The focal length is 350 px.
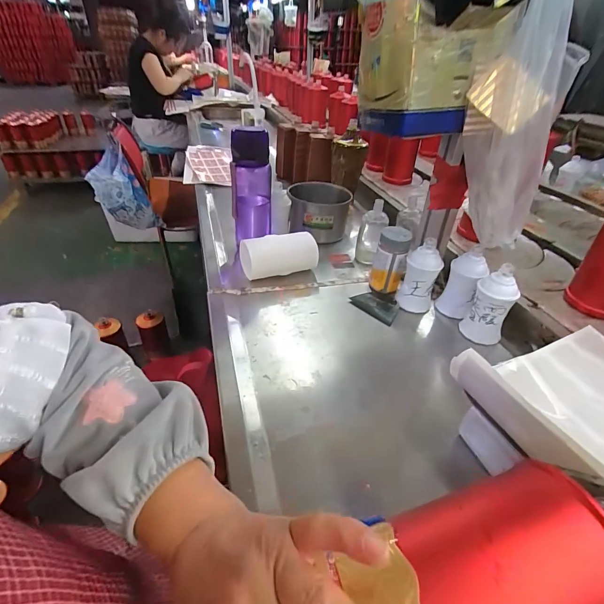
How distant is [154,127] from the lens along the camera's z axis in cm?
215.7

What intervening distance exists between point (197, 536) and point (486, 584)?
163mm

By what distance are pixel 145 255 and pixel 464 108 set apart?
1845mm

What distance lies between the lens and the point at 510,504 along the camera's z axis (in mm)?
208

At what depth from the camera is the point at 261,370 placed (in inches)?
17.67

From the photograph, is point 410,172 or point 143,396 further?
point 410,172

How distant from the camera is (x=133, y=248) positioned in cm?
201.6

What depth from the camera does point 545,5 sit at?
1.225 ft

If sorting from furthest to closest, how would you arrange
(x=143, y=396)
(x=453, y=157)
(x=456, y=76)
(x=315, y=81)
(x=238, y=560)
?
(x=315, y=81)
(x=453, y=157)
(x=456, y=76)
(x=143, y=396)
(x=238, y=560)

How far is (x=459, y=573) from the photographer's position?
19.1cm

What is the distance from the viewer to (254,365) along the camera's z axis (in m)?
0.454

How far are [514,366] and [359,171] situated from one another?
0.668 meters

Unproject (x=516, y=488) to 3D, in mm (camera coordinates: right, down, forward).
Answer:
(132, 115, 214)

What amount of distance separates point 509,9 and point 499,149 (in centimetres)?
13.7

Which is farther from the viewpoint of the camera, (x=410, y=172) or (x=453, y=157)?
(x=410, y=172)

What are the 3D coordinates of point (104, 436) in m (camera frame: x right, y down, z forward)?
(-0.140, 0.095, 0.246)

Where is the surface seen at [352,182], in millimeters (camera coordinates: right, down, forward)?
(134, -318, 927)

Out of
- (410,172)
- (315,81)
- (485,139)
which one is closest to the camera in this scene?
(485,139)

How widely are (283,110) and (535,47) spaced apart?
5.593 feet

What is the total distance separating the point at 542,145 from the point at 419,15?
0.206 metres

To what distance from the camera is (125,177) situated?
1206 mm

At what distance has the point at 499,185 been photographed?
0.442 m
